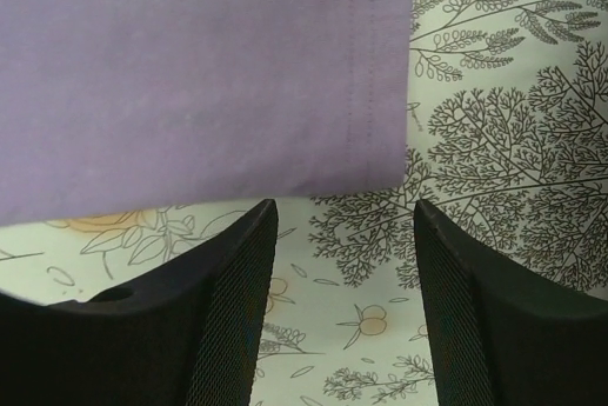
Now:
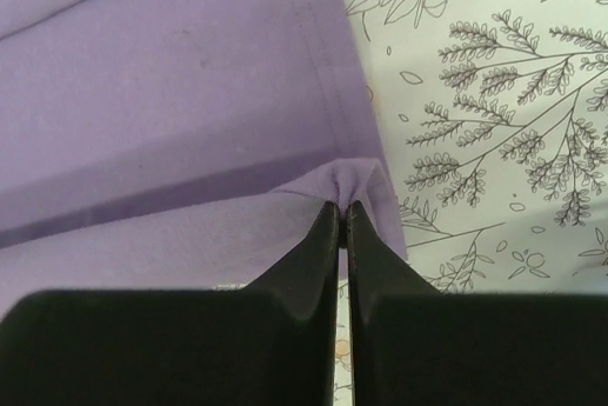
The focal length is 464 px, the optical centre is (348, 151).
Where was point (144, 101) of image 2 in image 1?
out of view
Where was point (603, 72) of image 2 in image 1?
out of view
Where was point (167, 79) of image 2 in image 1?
out of view
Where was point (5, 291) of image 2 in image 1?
out of view
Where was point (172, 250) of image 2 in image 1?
out of view
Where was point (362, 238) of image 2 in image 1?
on the gripper
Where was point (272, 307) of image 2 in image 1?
on the gripper
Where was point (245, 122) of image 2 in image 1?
out of view
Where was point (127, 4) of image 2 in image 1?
out of view
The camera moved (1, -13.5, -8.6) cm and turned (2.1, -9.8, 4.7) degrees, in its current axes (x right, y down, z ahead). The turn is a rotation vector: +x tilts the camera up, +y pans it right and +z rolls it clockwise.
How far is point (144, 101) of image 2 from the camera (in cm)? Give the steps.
Match in image 1: out of view, so can't triangulate
Depth ≈ 20.8 cm
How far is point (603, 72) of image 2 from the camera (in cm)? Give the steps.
Match in image 1: out of view, so can't triangulate
Depth ≈ 19.0 cm
